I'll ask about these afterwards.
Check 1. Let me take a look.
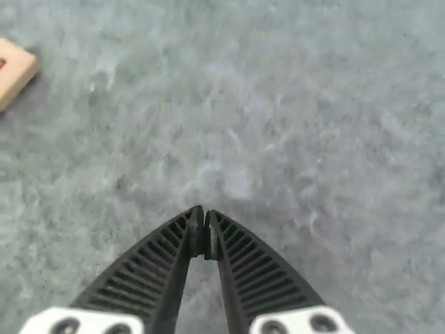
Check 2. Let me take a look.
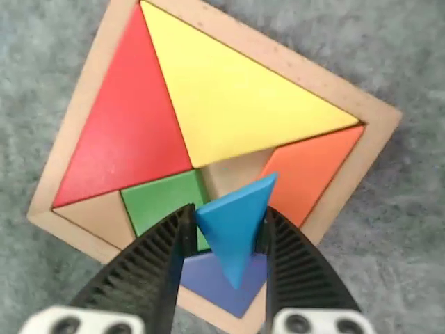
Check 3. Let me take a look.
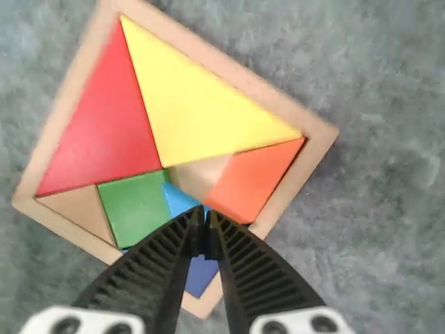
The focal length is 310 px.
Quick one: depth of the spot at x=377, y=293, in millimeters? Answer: 169 mm
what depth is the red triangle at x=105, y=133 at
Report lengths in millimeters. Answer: 149 mm
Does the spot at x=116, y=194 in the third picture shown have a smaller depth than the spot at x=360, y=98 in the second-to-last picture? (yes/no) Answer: No
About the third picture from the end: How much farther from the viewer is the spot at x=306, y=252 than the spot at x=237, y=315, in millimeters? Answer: 108 mm
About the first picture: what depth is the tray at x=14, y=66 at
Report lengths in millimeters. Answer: 159 mm
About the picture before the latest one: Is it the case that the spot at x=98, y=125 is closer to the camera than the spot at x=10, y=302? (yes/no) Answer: Yes
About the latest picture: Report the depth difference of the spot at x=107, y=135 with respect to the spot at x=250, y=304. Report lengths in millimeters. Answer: 68 mm
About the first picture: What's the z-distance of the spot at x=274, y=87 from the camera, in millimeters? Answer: 211 mm
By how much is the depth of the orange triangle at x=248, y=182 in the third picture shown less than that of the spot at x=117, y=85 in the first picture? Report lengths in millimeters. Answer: 27 mm
